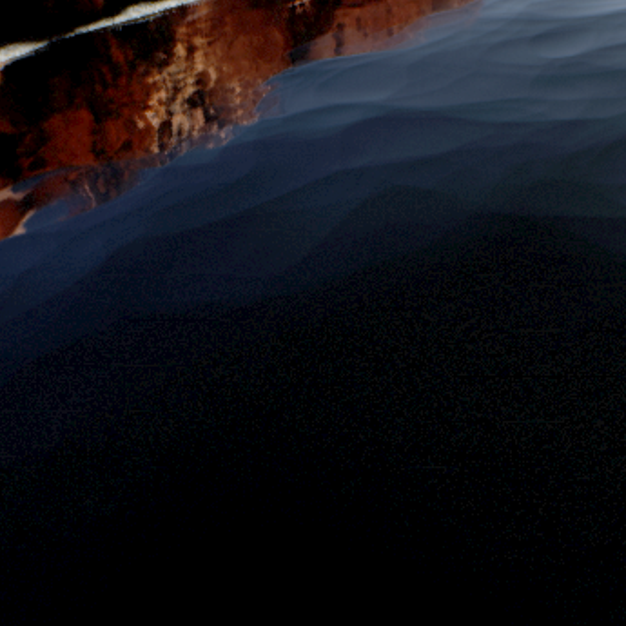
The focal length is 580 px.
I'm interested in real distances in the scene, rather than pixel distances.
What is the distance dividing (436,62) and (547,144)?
806cm

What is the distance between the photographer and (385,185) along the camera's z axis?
14719 millimetres

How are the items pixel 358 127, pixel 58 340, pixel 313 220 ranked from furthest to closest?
pixel 358 127 > pixel 313 220 > pixel 58 340

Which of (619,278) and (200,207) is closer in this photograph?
(619,278)

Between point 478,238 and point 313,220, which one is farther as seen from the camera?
point 313,220

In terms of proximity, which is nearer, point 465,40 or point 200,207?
point 200,207

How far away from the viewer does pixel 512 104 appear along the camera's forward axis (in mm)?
17400

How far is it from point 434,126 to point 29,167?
13605 mm

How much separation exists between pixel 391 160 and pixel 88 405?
397 inches

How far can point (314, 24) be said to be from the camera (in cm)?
2908

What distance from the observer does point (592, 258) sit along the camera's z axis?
11103mm

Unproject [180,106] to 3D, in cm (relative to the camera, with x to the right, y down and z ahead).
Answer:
(-519, -788, 2269)

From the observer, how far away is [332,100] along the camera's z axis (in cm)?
2019

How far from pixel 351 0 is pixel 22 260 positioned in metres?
24.4

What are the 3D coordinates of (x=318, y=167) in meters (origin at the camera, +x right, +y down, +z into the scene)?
(0.07, -3.91, 16.23)

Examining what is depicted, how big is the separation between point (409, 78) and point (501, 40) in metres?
4.23

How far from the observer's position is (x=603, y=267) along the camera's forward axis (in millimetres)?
10834

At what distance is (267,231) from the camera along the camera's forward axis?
13.9 metres

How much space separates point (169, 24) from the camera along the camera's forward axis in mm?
35634

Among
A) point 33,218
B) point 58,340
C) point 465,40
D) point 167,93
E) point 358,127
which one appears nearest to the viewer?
point 58,340

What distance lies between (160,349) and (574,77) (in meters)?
14.9

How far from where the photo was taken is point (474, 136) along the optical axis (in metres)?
16.1

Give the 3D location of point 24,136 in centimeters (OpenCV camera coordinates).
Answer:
(-1160, -698, 2306)
